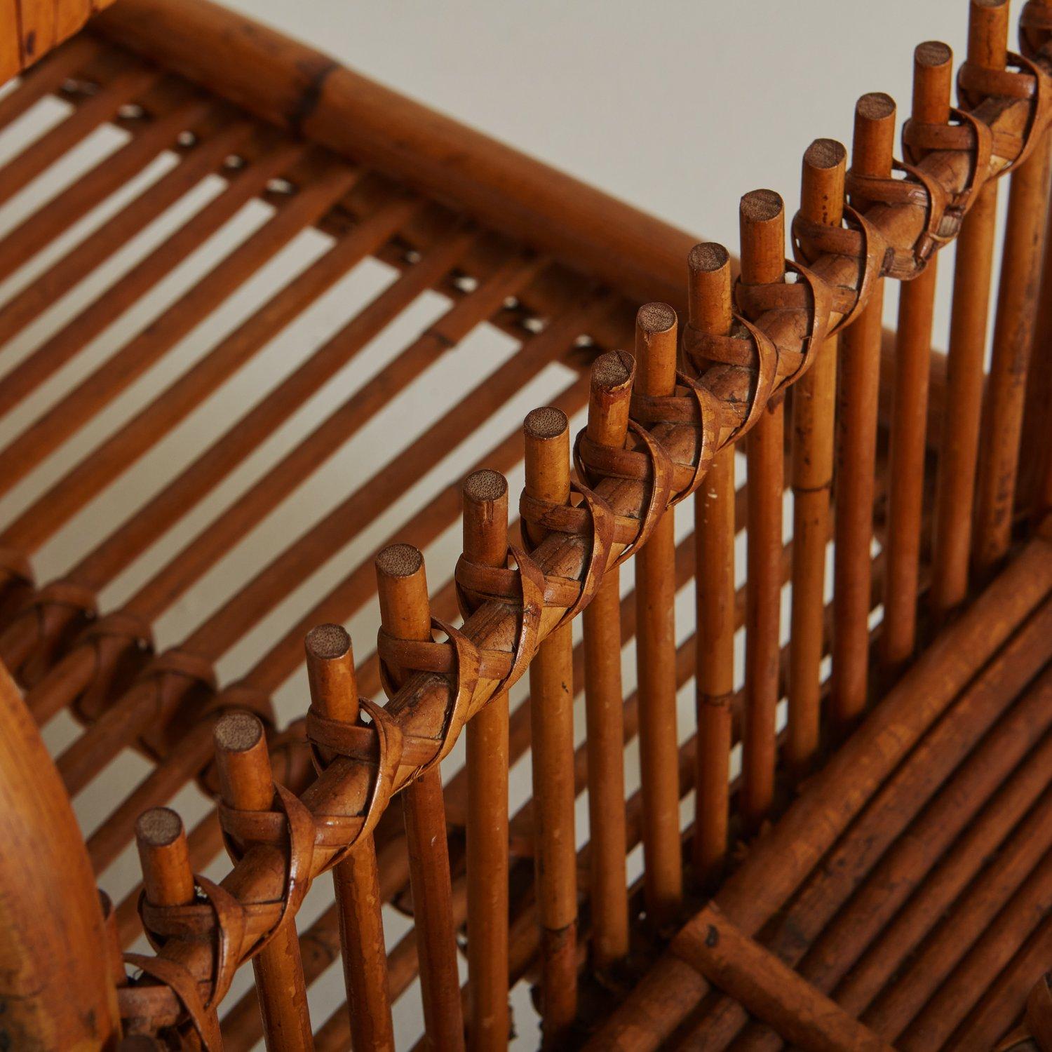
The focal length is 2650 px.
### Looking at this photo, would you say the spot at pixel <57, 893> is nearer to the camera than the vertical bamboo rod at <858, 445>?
yes

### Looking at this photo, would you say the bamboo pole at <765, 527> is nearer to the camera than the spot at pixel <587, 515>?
no

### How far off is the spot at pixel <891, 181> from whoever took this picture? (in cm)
57.8 cm from the camera.

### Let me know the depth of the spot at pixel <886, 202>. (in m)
Somewhere near 0.581 m.

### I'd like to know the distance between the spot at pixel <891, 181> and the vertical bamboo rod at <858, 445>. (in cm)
Approximately 7.5 cm.

